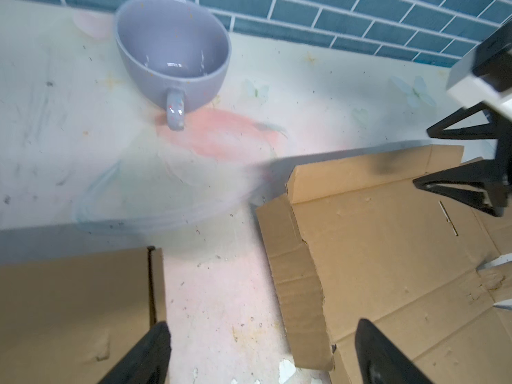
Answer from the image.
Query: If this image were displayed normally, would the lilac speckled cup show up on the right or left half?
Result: Left.
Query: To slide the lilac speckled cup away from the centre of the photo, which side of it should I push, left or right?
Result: Right.
